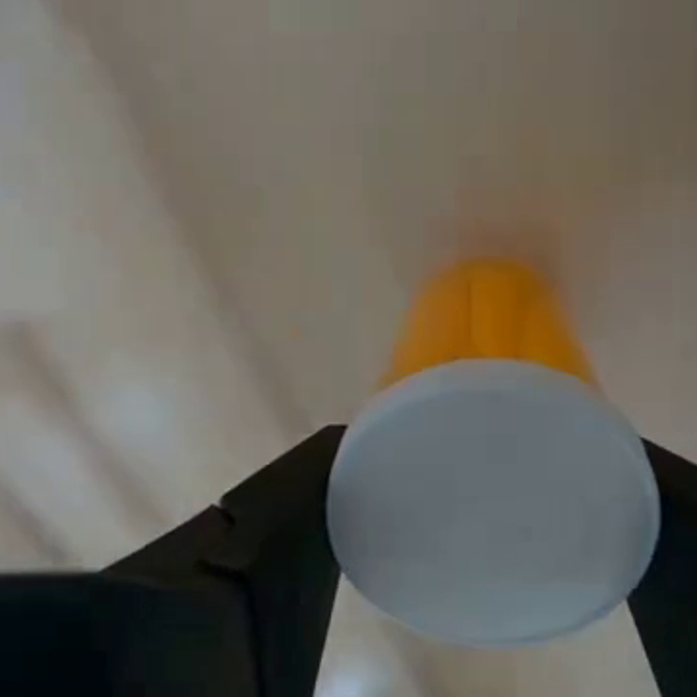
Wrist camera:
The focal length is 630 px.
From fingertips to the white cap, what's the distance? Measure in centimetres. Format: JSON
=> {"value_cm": 3.2}
